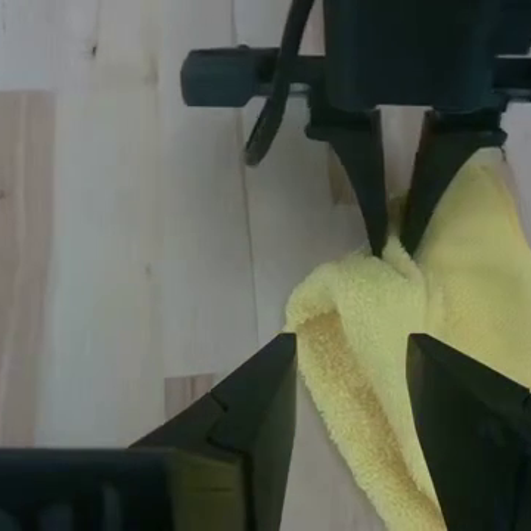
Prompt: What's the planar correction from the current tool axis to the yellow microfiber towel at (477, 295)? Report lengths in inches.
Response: It's 2.8 in right and 1.6 in down.

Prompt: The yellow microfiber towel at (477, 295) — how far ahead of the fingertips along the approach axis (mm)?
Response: 119 mm in the pointing direction.

